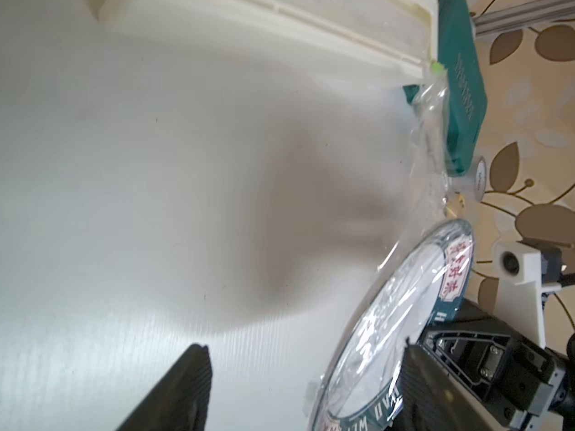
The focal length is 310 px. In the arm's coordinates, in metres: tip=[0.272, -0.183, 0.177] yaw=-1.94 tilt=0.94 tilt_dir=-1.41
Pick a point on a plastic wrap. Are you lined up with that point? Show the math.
Plastic wrap: pixel (416, 295)
Going straight down, the gripper lands at: (119, 262)
Gap right in the image ≈ 0.144 m
Gap up in the image ≈ -0.029 m
Image right, in the arm's axes = (cos(yaw), sin(yaw)) = (cos(-1.94), sin(-1.94)) = (-0.361, -0.933)
Image up, in the arm's axes = (-sin(yaw), cos(yaw)) = (0.933, -0.361)
Move = gap right × image right + gap up × image up = 0.144 × (-0.361, -0.933) + (-0.029) × (0.933, -0.361) = (-0.079, -0.124) m
Goal = tip + move = (0.272, -0.183) + (-0.079, -0.124) = (0.193, -0.307) m
Length of the move = √((-0.079)² + (-0.124)²) = 0.147 m
Lined up (within 0.02 m)? 0.147 ≥ 0.02, so no
